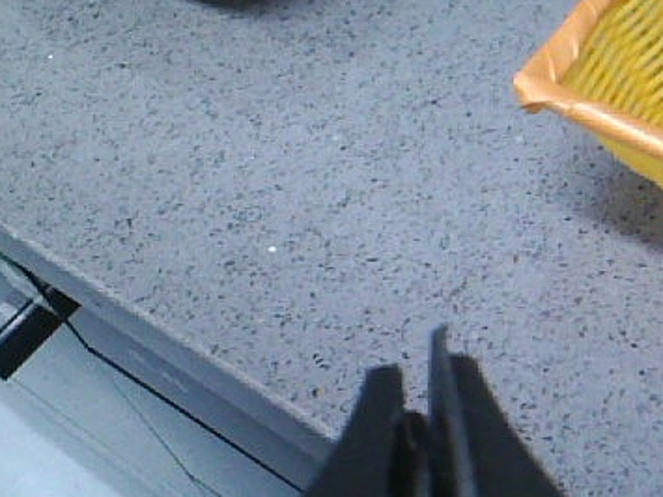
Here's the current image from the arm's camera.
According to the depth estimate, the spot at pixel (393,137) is 39.9 centimetres from the camera.
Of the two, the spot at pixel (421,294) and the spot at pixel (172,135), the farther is the spot at pixel (172,135).
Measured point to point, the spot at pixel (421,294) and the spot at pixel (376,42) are 14.6 centimetres apart.
